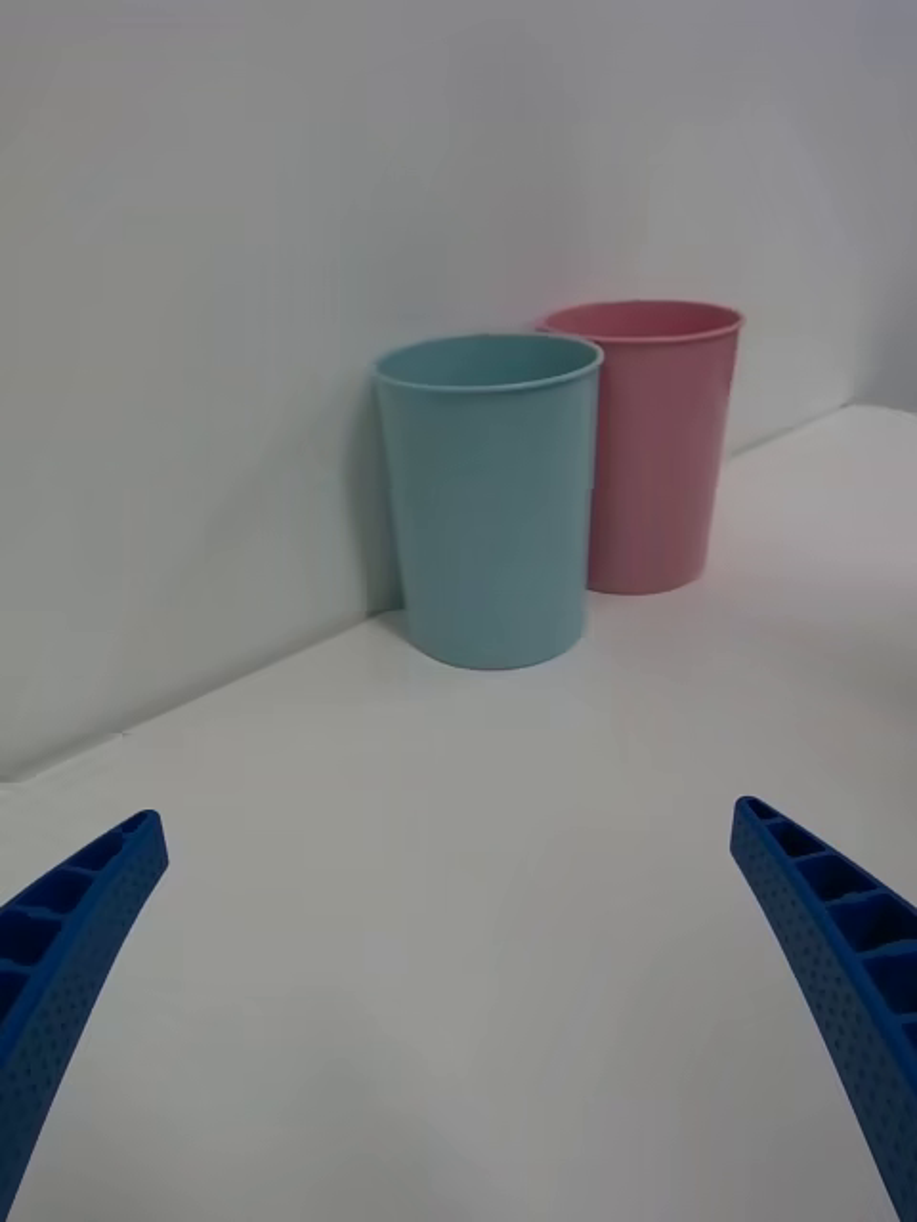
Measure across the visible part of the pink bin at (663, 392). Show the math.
Real size ≈ 26.6 cm
Edges: (641, 300), (641, 592)
Size in pixels = 592 − 300 = 292 px
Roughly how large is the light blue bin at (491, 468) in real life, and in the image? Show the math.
Real size ≈ 26.4 cm
Edges: (488, 335), (488, 667)
Size in pixels = 667 − 335 = 332 px
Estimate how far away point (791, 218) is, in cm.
81.8
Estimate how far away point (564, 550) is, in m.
0.555
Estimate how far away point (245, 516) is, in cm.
56.0
